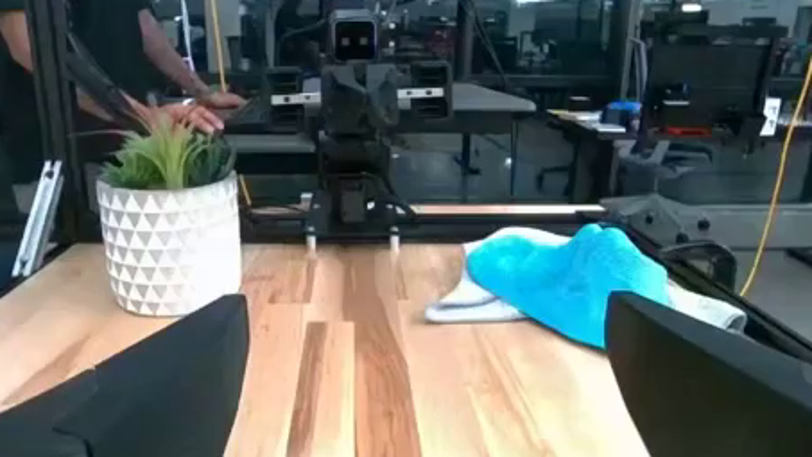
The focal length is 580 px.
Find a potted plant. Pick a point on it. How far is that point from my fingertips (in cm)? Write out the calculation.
Where the fingertips would meet: pixel (433, 318), depth ~ 10.9 cm
Potted plant: pixel (165, 189), depth ~ 51.9 cm
Forward = object depth - fingertip depth = 51.9 - 10.9 = 41.0 cm
Right of the fingertips ~ -19.9 cm
Down from the fingertips ~ -4.6 cm
Straight-line distance = sqrt(forward**2 + right**2 + down**2) = sqrt(41.0**2 + (-19.9)**2 + (-4.6)**2) = 45.8 cm
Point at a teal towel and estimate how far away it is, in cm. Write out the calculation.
Position in the image: (556, 280)
Opposite edges: (542, 323), (598, 225)
Span in the image = sqrt((598 - 542)**2 + (323 - 225)**2) = 113 px
Physical span ~ 10.2 cm
Depth = focal length * physical span / span in the image = 580 * 10.2 / 113 = 52.4 cm
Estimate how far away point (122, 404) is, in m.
0.07
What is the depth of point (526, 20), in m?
3.30
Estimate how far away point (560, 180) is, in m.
3.50
